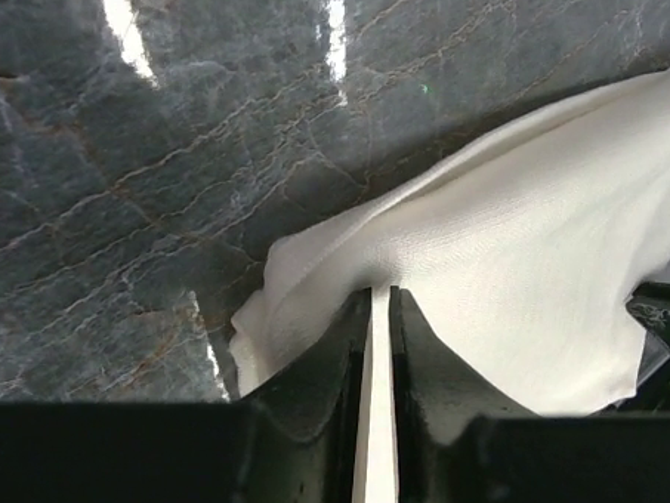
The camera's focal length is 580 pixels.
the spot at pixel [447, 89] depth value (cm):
14.4
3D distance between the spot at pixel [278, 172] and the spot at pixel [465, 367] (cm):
5.9
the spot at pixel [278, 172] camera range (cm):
12.6
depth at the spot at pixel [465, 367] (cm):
9.5
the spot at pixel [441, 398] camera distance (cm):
8.1
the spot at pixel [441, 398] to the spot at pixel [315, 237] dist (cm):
6.7
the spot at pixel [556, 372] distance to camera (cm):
31.0
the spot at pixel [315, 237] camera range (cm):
14.1
